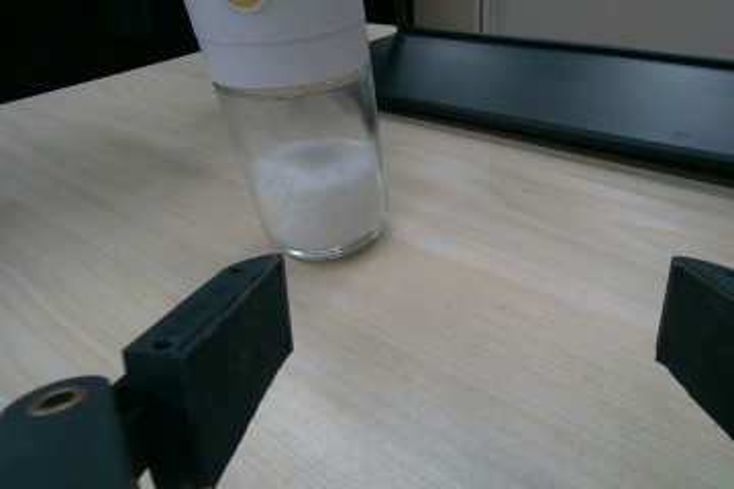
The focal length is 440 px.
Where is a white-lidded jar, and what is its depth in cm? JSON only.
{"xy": [284, 45], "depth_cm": 13.9}
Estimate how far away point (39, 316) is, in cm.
18.2
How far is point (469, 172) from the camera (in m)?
0.267
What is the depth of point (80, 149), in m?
0.310
